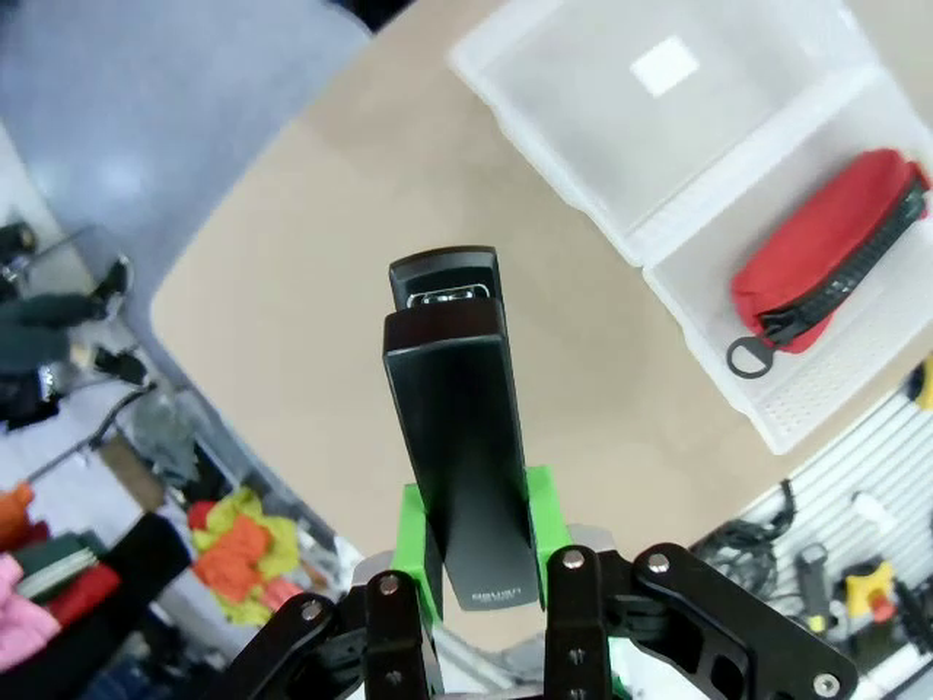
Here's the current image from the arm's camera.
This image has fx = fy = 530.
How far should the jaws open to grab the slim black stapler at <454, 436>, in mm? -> around 26 millimeters
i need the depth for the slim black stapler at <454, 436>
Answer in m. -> around 0.117 meters
